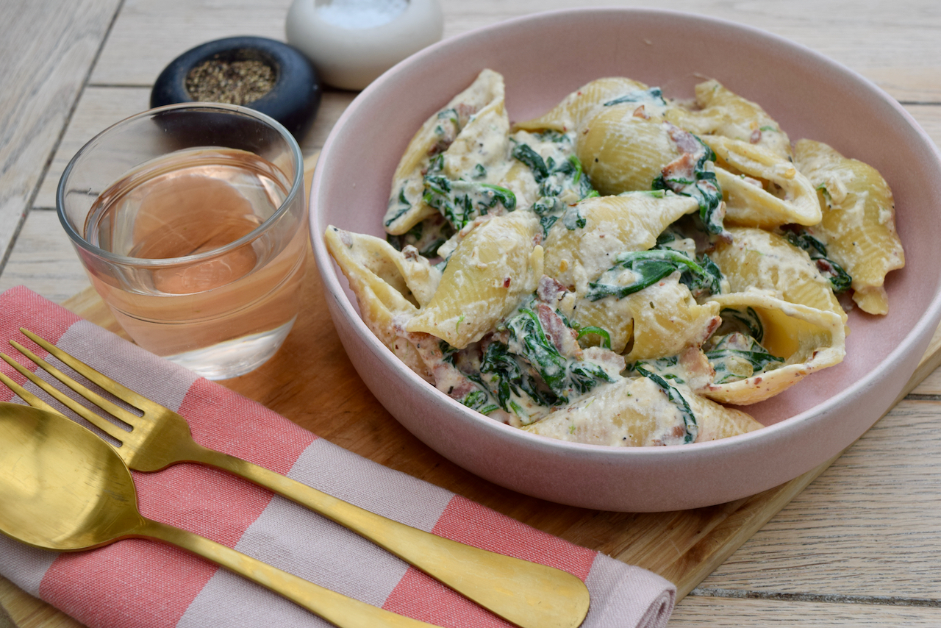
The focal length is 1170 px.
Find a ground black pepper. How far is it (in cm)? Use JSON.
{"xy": [229, 81], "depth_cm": 52.7}
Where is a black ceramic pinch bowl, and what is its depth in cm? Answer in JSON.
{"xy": [269, 52], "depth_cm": 53.2}
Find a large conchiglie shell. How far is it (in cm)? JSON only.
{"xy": [640, 417], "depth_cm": 34.8}
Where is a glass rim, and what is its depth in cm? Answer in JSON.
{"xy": [208, 254], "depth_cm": 35.7}
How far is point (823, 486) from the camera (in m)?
0.378
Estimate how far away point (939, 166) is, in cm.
39.6
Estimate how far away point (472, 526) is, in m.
0.350
